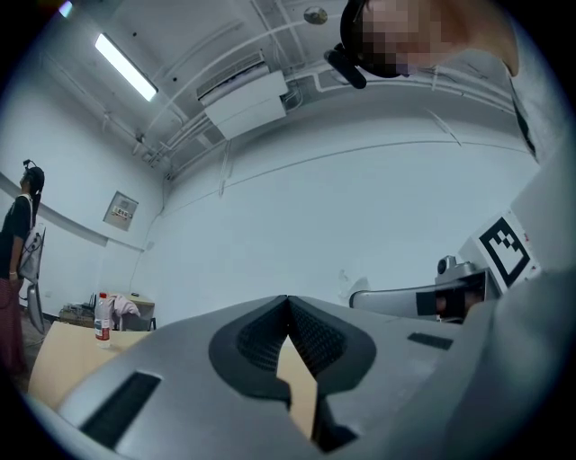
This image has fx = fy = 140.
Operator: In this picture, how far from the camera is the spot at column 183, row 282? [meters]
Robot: 1.180
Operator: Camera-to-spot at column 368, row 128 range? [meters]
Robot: 1.103
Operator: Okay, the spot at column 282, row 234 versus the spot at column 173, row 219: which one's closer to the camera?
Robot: spot at column 282, row 234
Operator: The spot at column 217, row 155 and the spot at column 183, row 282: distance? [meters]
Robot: 1.928
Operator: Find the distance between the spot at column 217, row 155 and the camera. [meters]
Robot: 1.930
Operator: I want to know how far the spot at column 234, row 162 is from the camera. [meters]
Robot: 1.715
